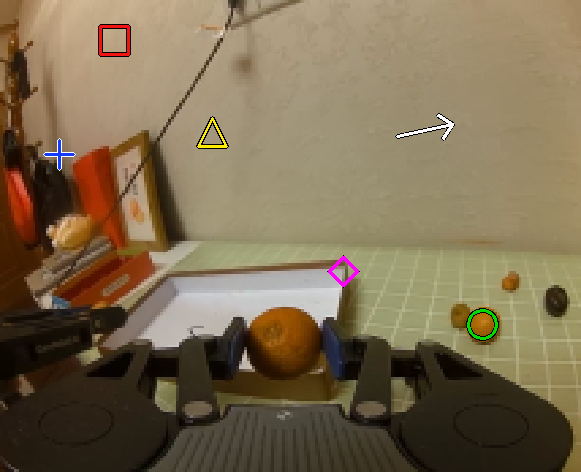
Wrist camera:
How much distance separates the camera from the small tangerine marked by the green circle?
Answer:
About 10.0 in.
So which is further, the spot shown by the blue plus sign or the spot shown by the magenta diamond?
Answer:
The spot shown by the blue plus sign.
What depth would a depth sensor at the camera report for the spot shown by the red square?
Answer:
About 26.3 in.
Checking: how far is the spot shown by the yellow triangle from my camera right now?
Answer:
About 25.3 in.
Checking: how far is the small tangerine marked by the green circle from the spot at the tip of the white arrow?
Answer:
About 12.4 in.
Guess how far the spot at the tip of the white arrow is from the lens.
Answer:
About 15.8 in.
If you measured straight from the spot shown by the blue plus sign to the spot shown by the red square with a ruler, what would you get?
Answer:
About 34.3 in.
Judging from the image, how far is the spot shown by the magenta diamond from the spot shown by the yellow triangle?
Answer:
About 18.1 in.
